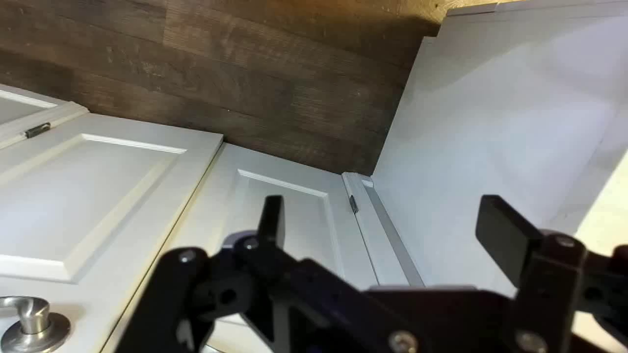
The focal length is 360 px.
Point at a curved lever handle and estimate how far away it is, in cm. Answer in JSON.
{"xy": [31, 305], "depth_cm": 40.7}
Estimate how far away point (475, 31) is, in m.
0.88
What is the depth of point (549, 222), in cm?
53.6
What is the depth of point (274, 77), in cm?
124.9
